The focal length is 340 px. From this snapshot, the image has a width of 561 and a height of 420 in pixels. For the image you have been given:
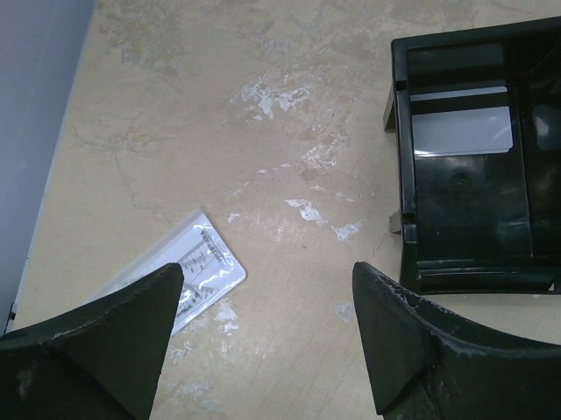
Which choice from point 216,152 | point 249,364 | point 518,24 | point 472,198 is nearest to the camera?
point 518,24

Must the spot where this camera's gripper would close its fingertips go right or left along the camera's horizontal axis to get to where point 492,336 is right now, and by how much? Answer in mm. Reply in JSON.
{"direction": "right", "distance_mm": 51}

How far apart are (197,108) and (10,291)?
0.294 m

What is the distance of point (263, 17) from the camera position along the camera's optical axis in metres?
0.338

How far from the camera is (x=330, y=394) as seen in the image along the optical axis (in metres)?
0.293

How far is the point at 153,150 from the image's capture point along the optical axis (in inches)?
13.74

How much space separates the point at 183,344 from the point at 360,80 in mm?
299

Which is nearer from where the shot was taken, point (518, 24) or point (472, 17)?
point (518, 24)

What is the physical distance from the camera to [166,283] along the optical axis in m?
0.127

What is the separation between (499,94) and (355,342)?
243mm

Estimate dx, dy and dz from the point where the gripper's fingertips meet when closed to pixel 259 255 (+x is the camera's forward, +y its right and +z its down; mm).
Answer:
(168, -16, 15)

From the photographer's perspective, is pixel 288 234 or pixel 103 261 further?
pixel 103 261

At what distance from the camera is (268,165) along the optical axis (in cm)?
32.2

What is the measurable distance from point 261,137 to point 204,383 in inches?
9.36

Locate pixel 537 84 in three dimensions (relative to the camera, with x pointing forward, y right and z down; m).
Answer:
(0.253, 0.190, -0.097)

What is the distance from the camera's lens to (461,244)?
28.2 cm

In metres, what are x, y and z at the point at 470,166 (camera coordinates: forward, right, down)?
(0.284, 0.155, -0.039)

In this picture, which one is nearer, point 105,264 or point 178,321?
point 178,321

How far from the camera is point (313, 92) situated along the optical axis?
320 millimetres

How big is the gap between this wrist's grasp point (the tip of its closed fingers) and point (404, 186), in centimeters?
11.8

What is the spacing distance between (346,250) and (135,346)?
0.225 m

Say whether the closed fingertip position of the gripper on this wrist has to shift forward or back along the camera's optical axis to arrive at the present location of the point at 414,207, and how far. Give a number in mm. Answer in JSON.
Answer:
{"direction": "forward", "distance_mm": 68}

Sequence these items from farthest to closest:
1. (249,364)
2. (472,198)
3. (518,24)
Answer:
1. (249,364)
2. (472,198)
3. (518,24)

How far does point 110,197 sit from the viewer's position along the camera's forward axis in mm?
354

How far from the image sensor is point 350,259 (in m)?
0.300

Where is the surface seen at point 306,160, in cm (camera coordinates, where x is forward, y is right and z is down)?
(31.6, 2.0, -4.8)

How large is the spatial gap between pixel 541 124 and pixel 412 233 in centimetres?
13.7
